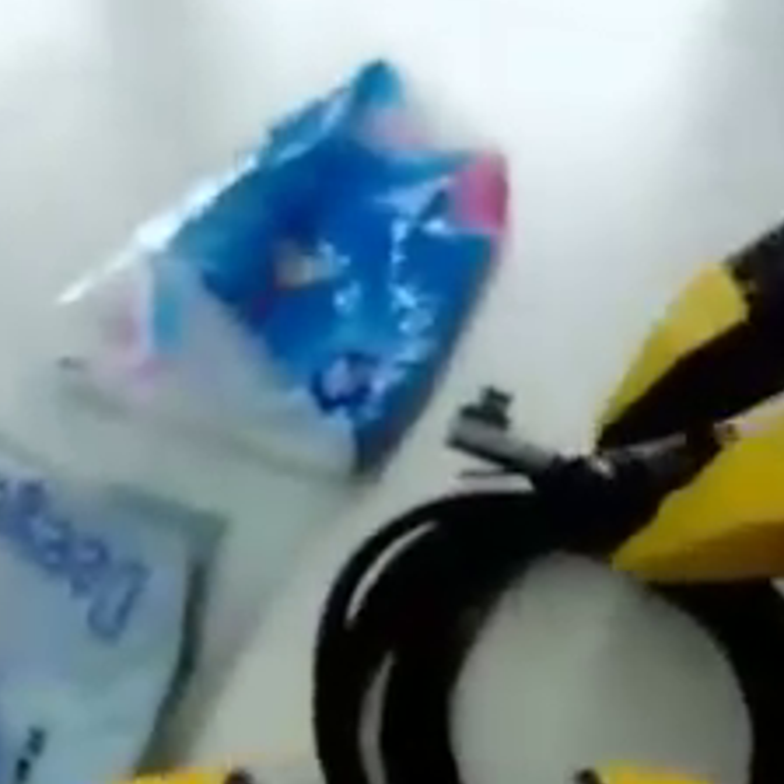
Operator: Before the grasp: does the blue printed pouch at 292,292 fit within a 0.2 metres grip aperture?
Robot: Yes
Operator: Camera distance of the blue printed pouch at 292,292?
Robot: Roughly 187 millimetres
